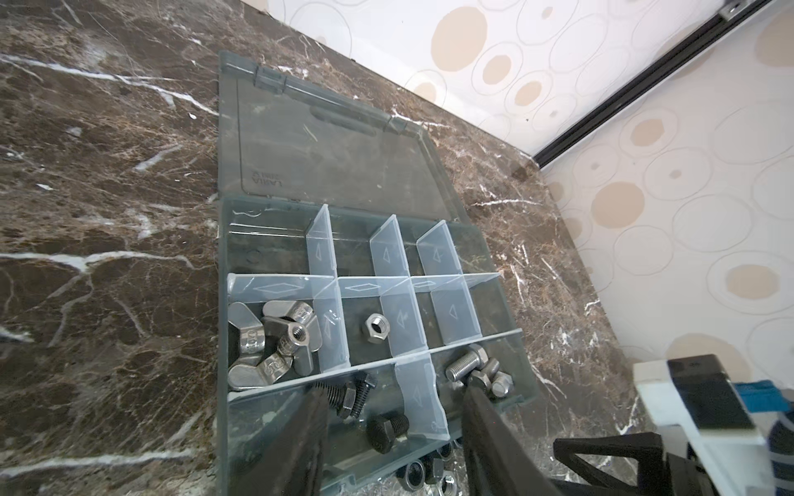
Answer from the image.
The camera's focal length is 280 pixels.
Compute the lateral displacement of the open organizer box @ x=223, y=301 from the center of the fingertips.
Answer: 10.6 centimetres left
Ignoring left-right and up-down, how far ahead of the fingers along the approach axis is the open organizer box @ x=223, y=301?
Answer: 8.3 centimetres
